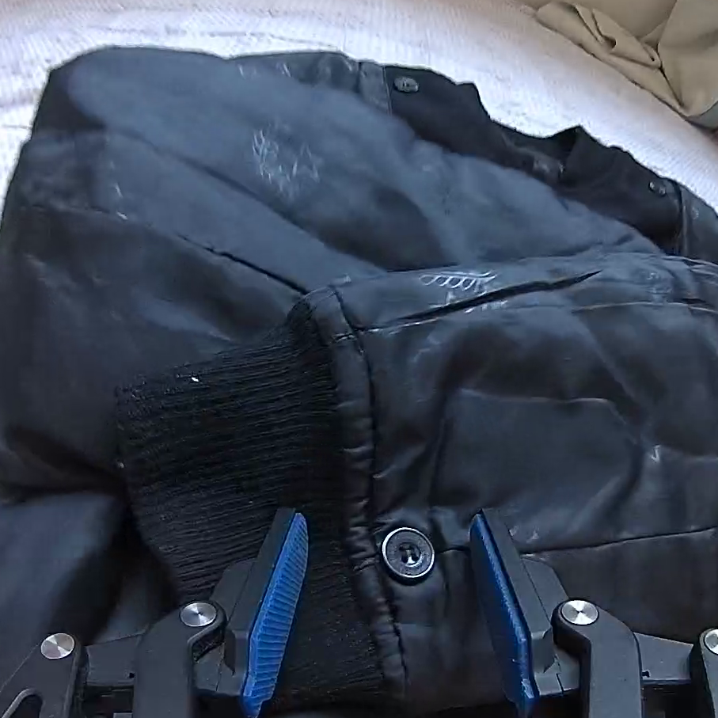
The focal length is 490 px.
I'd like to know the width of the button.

I'd put it at 0.012 metres.

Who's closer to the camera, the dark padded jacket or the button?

The closer one is the button.

